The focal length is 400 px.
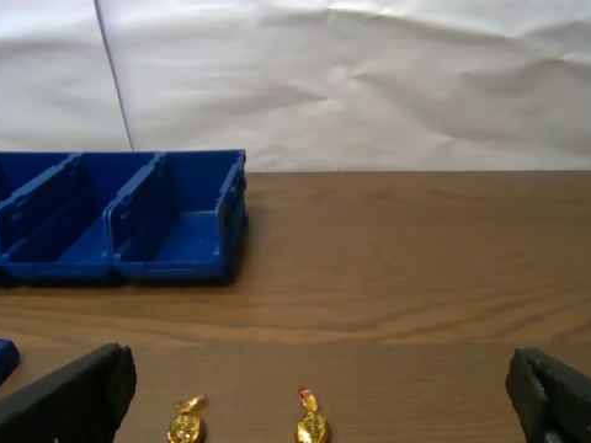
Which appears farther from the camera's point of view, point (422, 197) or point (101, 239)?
point (422, 197)

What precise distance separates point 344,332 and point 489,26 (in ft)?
1.43

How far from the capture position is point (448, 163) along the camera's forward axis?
0.60 m

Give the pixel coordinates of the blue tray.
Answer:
(95, 215)

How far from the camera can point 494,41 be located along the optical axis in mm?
507

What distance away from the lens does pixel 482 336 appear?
31.4 centimetres

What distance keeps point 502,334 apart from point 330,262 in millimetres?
173

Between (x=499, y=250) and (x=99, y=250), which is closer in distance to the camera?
(x=499, y=250)

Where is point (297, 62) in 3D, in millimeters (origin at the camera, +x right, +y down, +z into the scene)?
(3, -211, 537)

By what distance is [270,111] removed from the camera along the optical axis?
573 millimetres

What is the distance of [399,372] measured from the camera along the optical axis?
29.0 cm

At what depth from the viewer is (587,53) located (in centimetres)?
50.4

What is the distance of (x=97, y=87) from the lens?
57.3 cm

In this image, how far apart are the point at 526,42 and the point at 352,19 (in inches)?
9.04

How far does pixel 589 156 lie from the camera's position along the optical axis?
0.58 m

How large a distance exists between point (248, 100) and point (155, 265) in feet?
0.96

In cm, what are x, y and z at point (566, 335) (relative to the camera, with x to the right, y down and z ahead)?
(22.1, 9.3, 31.0)
